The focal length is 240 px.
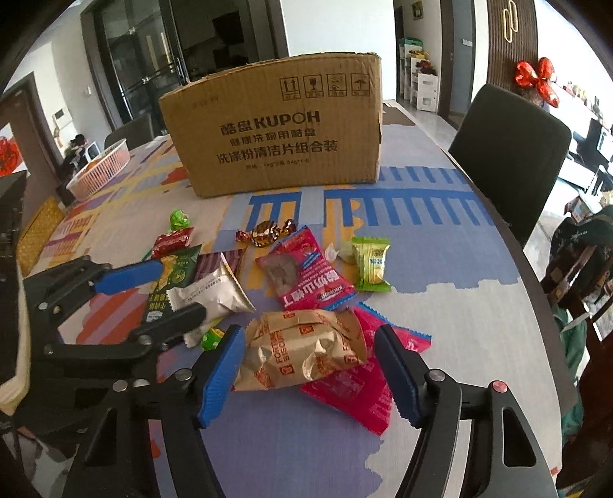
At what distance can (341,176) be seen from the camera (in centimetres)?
25.1

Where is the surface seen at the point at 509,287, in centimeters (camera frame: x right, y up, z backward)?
(17.9, -2.2, -15.5)

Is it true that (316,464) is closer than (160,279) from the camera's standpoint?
Yes

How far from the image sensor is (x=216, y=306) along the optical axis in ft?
0.501

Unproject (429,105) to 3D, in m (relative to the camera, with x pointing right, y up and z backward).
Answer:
(1.722, 2.282, -2.515)

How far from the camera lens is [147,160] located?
18.79 inches

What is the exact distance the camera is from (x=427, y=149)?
1.027 feet

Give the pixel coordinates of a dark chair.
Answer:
(506,153)

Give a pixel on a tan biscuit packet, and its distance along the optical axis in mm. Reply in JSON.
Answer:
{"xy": [299, 345], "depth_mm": 110}

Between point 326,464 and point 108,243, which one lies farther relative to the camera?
point 108,243

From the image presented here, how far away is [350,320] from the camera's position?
0.128m

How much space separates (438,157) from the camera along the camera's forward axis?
0.295 metres

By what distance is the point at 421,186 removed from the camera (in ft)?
0.824

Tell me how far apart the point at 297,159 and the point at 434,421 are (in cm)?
24.9

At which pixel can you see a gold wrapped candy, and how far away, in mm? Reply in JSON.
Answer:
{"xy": [264, 232], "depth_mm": 203}

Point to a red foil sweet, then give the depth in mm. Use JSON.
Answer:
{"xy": [172, 239], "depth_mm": 216}

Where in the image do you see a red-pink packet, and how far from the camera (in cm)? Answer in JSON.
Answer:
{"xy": [307, 272], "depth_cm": 17.1}

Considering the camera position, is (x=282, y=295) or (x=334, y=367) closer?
(x=334, y=367)

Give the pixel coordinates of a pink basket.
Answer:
[100, 169]

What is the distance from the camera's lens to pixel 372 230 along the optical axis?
21.3 cm

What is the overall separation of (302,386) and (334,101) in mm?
229

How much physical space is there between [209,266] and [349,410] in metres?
0.163

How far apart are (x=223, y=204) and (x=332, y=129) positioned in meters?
0.156
